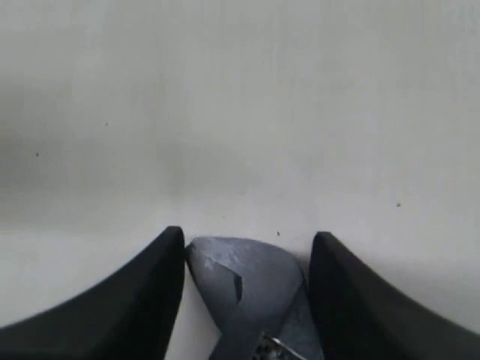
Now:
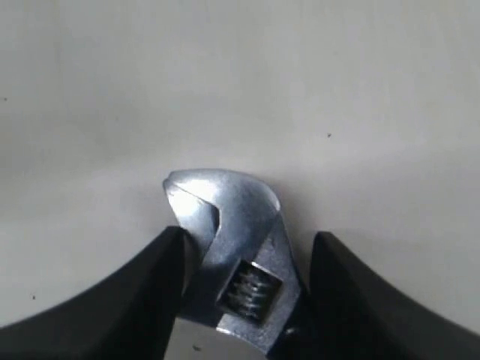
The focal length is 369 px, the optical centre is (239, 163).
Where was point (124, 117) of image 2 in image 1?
[196, 150]
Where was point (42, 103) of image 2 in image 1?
[130, 128]
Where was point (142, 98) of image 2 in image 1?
[214, 136]
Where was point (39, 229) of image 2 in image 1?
[101, 238]
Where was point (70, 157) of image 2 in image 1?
[142, 179]
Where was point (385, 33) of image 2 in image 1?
[462, 107]
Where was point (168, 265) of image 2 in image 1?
on the gripper
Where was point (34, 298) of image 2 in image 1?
hidden
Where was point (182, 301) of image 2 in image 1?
moved
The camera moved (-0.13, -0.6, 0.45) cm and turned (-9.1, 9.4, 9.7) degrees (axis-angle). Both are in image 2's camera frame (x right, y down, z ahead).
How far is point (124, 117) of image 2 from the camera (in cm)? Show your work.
Same point in image 1: (196, 150)
Lens distortion: small
With the camera's turn undone = (196, 150) rotated by (9.1, -9.4, -9.7) degrees = (125, 102)
Parallax in y = 102 - 117 = -15 px
Pixels from centre = 102 - 163 = -61 px
Depth = (focal length * move down - pixels from centre * move ahead) / parallax = (369 * (-0.6) - (-61) * 0.45) / (-15) = (-221.4 - (-27.45)) / (-15) = -193.95 / (-15) = 12.9 cm
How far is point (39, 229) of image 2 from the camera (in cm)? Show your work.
Same point in image 1: (101, 238)
Lens distortion: small
With the camera's turn undone = (101, 238) rotated by (9.1, -9.4, -9.7) degrees = (43, 210)
Parallax in y = 210 - 229 = -19 px
Pixels from centre = 210 - 163 = 47 px
Depth = (focal length * move down - pixels from centre * move ahead) / parallax = (369 * (-0.6) - 47 * 0.45) / (-19) = (-221.4 - 21.15) / (-19) = -242.55 / (-19) = 12.8 cm
